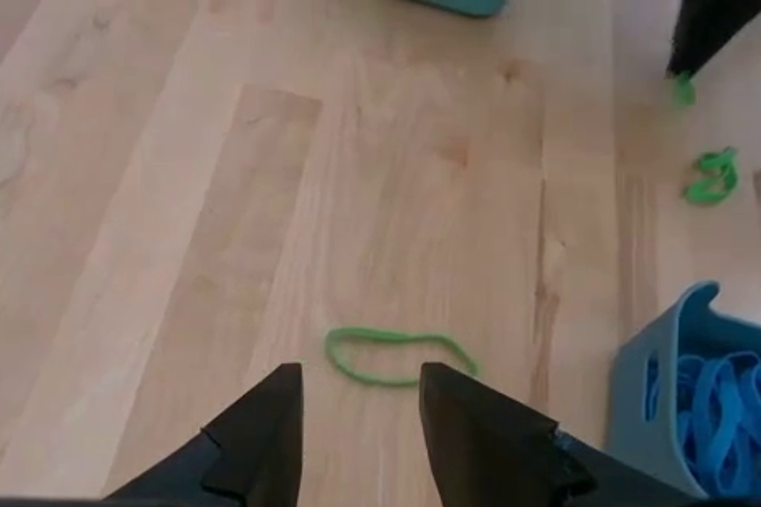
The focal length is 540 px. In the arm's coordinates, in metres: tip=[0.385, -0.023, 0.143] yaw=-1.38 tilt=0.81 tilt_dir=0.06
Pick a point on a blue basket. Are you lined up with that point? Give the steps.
Blue basket: pixel (695, 331)
Where the gripper would land if it went straight down: (293, 487)
Error right in the image ≈ 0.192 m
Error up in the image ≈ 0.070 m
Image right, in the arm's axes = (cos(yaw), sin(yaw)) = (cos(-1.38), sin(-1.38)) = (0.190, -0.982)
Image up, in the arm's axes = (-sin(yaw), cos(yaw)) = (0.982, 0.190)
Move = error right · image right + error up · image up = 0.192 · (0.190, -0.982) + 0.070 · (0.982, 0.190) = (0.105, -0.175) m
New position = tip + move = (0.385, -0.023) + (0.105, -0.175) = (0.490, -0.198) m
Distance to move = √(0.105² + (-0.175)²) = 0.204 m
Lined up (within 0.02 m)? 0.204 ≥ 0.02, so no
